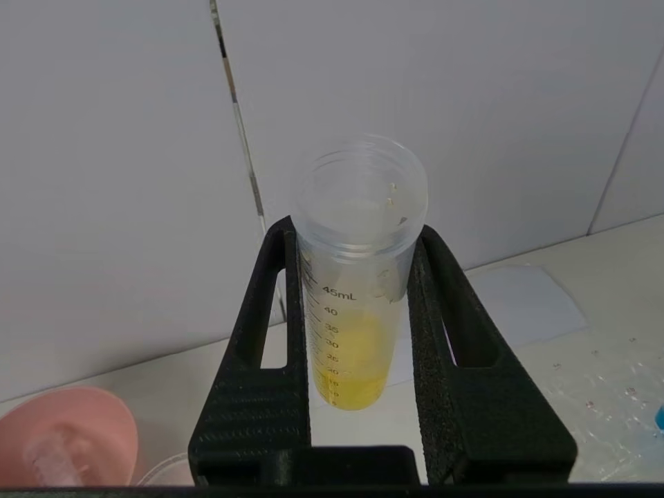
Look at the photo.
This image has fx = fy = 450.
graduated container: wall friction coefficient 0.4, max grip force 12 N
**Question:** In terms of depth, which comes first from the camera: pixel column 90, row 24 or pixel column 441, row 106?
**Answer:** pixel column 90, row 24

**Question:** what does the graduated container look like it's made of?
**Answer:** It looks like translucent plastic.

**Question:** which is deeper the tube @ column 355, row 291 or pixel column 638, row 223
**Answer:** pixel column 638, row 223

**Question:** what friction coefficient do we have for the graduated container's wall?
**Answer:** The wall friction coefficient is 0.4.

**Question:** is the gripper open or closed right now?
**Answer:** Partly closed, gripping the container

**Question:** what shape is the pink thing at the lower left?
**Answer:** It's rounded, like a bowl or dish.

